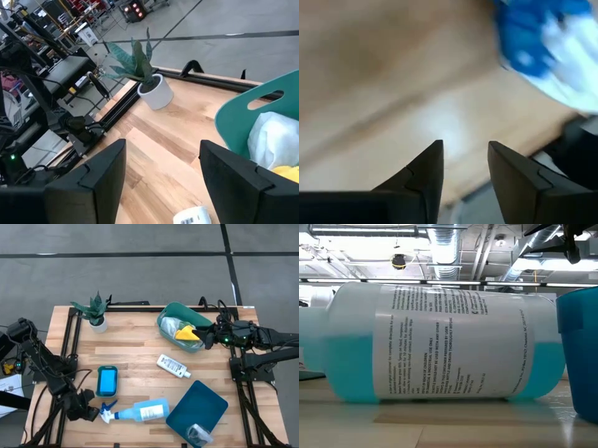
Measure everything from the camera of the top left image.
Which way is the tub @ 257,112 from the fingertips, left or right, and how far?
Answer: right 19.4 centimeters
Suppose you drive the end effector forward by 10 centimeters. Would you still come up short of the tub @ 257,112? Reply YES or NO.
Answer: YES
